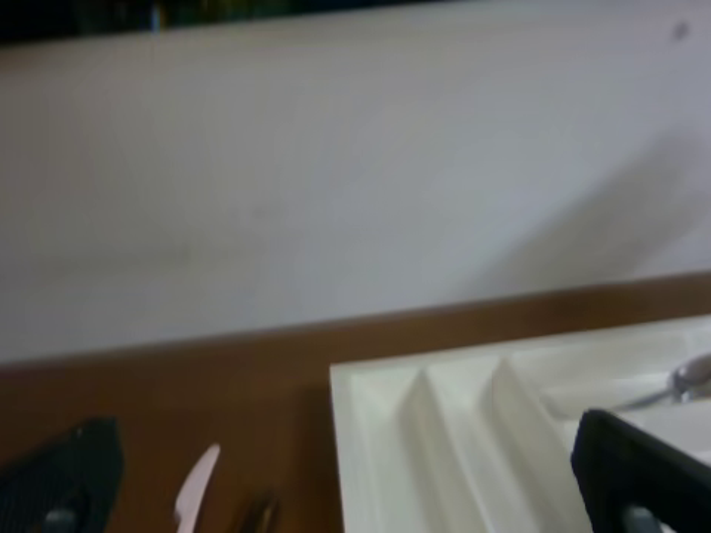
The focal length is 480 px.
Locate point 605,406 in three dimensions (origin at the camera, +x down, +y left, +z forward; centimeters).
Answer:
(13.5, -24.1, 46.4)

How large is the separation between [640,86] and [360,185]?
0.37 metres

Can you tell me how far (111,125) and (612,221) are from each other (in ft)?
2.13

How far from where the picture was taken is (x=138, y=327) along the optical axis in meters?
0.65

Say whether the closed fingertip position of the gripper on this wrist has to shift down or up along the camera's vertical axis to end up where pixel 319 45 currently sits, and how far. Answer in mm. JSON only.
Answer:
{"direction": "up", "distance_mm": 286}

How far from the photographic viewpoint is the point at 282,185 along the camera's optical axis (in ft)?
1.96

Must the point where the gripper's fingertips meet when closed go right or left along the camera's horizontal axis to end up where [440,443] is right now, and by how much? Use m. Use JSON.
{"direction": "right", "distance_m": 0.073}

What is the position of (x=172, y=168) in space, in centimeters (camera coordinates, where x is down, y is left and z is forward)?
(-11.9, 22.1, 57.8)

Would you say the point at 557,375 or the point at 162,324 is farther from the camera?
the point at 162,324

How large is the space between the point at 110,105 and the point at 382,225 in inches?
13.88

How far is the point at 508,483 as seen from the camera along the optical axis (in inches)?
15.44

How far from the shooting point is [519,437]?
0.42m

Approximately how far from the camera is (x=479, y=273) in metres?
0.67

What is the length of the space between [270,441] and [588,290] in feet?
1.60

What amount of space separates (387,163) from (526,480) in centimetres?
38.1

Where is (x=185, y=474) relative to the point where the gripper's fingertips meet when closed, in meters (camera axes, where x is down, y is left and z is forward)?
(0.156, 0.153, 0.339)

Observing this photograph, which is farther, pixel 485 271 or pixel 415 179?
pixel 485 271

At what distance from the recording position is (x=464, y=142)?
599 millimetres

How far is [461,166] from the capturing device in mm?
608

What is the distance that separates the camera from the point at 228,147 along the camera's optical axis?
57.5 centimetres

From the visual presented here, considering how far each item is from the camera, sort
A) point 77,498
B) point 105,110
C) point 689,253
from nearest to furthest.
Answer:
point 77,498
point 105,110
point 689,253

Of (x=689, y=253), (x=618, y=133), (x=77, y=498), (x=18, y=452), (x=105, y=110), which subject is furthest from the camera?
(x=689, y=253)

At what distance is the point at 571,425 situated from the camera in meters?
0.39

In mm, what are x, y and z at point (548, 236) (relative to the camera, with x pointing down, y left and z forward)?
(-41, -262, 654)

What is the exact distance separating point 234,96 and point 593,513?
0.56 meters

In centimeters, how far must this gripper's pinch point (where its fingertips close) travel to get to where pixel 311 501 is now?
34.2

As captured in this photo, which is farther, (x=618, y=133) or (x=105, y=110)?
(x=618, y=133)
